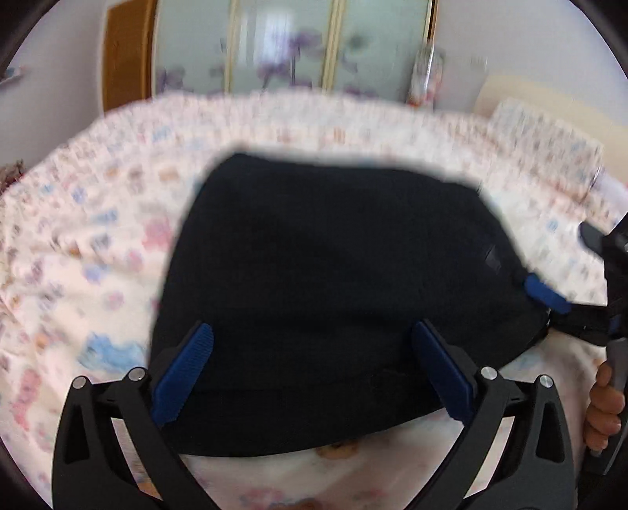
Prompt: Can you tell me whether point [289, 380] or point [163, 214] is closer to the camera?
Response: point [289, 380]

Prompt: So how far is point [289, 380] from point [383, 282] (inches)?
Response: 3.0

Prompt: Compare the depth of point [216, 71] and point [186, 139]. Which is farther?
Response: point [216, 71]

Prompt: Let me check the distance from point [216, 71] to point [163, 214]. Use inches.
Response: 81.2

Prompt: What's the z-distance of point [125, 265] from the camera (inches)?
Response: 5.7

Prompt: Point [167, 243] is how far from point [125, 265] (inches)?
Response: 1.6

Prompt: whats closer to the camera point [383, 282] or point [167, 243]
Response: point [383, 282]

